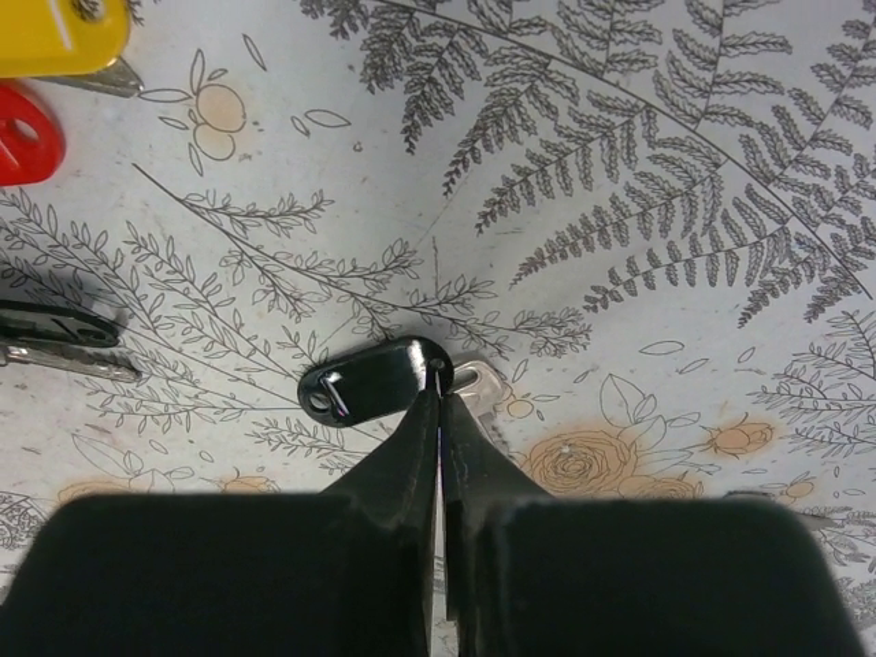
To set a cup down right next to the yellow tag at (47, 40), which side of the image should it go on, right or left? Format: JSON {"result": "left"}
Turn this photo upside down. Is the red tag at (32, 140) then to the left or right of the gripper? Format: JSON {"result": "right"}
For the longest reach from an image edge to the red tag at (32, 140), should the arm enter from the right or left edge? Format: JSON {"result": "right"}
